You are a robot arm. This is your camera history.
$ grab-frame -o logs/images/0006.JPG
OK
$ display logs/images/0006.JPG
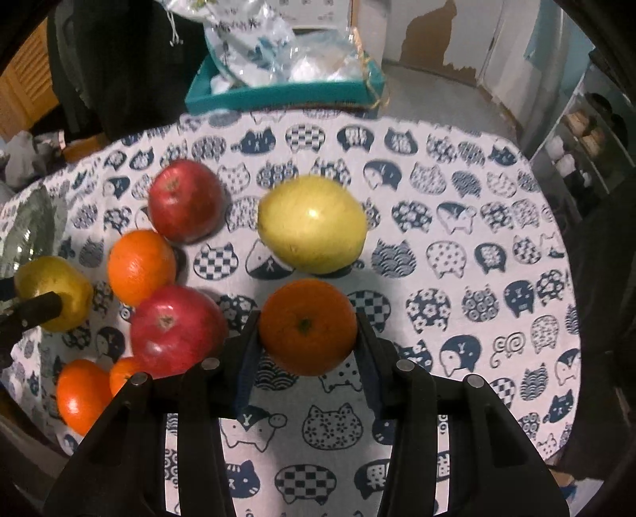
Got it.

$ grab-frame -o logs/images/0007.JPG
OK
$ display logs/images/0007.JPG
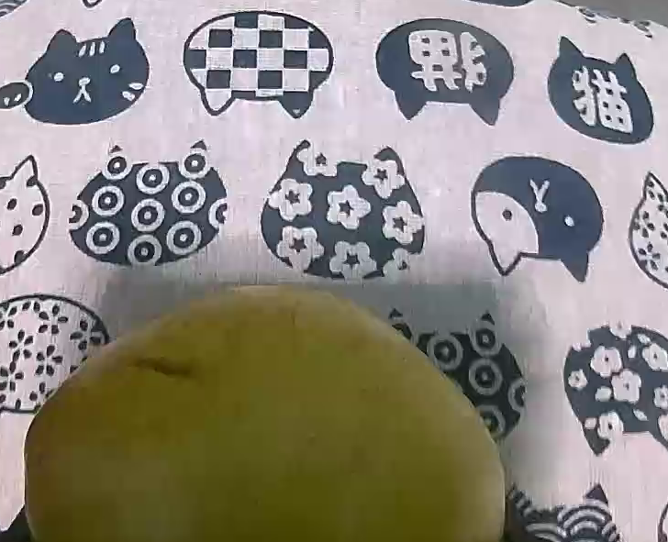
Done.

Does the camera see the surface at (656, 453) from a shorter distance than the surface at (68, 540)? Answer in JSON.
{"result": false}
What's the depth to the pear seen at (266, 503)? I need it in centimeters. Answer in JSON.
{"result_cm": 6.9}
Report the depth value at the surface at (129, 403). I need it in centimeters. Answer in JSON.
{"result_cm": 7.4}
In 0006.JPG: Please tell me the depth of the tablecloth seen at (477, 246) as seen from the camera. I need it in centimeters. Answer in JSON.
{"result_cm": 19.7}
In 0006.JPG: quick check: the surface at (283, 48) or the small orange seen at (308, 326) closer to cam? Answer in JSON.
{"result": "small orange seen at (308, 326)"}
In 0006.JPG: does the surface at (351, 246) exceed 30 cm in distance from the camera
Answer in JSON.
{"result": false}
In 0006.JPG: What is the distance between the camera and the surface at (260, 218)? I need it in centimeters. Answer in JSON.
{"result_cm": 16.5}
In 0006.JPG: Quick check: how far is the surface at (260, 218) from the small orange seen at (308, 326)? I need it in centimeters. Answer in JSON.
{"result_cm": 9.8}
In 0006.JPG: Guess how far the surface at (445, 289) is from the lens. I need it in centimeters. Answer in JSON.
{"result_cm": 18.5}
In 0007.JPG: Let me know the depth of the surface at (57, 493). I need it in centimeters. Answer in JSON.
{"result_cm": 7.3}
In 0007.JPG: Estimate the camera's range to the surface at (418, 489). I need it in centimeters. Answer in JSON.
{"result_cm": 7.6}
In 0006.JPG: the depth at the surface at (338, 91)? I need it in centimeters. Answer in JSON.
{"result_cm": 34.0}
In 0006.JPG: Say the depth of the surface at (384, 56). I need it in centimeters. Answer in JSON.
{"result_cm": 105.5}
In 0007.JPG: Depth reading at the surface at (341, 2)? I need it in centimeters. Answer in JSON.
{"result_cm": 15.5}
